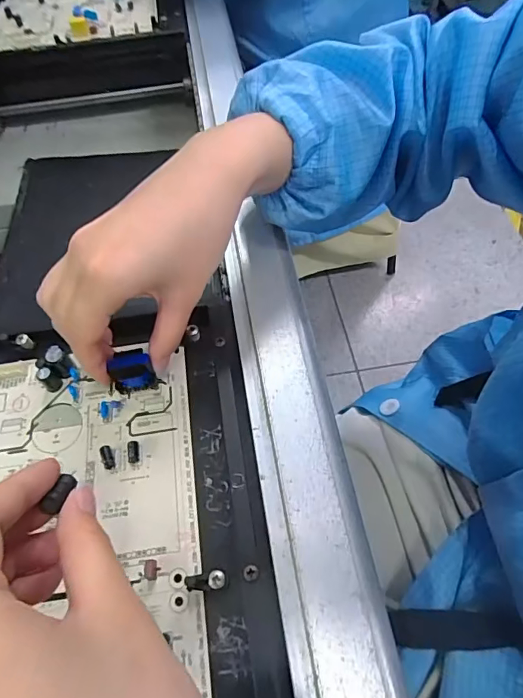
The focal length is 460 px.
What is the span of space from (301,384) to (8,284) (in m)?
0.339

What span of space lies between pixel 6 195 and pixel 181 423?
42.1 centimetres

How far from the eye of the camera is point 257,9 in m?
0.604

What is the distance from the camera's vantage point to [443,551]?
357mm

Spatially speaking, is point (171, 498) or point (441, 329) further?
point (441, 329)

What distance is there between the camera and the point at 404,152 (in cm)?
30.6

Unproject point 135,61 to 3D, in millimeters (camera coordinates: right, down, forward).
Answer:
(-150, -344, 535)

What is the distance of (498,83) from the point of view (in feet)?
0.809

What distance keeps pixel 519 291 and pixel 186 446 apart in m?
1.136

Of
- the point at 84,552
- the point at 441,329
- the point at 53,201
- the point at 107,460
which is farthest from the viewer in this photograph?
the point at 441,329

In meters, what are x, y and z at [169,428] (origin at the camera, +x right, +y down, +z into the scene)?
(-0.054, 0.046, 0.271)

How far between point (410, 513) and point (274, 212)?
28.1 cm

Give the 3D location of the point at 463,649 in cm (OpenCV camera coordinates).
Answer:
(13.8, 20.5, 33.3)

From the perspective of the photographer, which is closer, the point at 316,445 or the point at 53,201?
the point at 316,445

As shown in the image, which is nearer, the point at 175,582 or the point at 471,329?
the point at 175,582

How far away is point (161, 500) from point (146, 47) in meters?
0.508

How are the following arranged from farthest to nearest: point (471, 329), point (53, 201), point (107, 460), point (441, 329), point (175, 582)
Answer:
point (441, 329) → point (53, 201) → point (471, 329) → point (107, 460) → point (175, 582)

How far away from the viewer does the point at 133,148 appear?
0.561 meters

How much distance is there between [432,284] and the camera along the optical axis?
1.190 m

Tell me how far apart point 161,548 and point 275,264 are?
191 mm

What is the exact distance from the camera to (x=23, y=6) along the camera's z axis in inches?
21.39

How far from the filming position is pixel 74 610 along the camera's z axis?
13.2 cm

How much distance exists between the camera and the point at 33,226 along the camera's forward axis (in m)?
0.495
